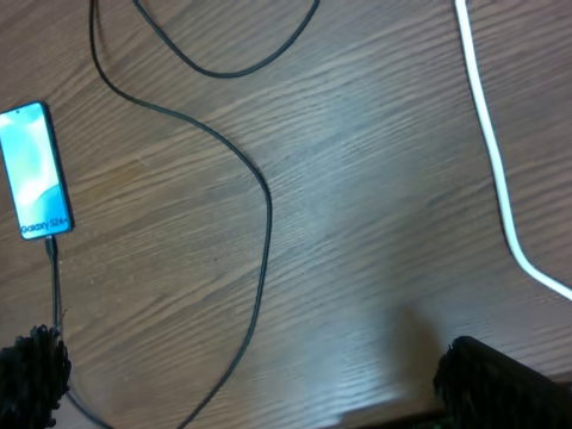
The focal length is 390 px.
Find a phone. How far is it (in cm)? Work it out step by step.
Pixel: (23, 124)
Opposite edges: (19, 106), (48, 235)
Apparent size = sqrt((48 - 19)**2 + (235 - 106)**2) = 132 px
Actual size ~ 15.8 cm
Depth = focal length * actual size / apparent size = 390 * 15.8 / 132 = 46.7 cm
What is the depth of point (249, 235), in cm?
41.3
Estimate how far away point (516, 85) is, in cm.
34.0
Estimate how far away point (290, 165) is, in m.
0.40
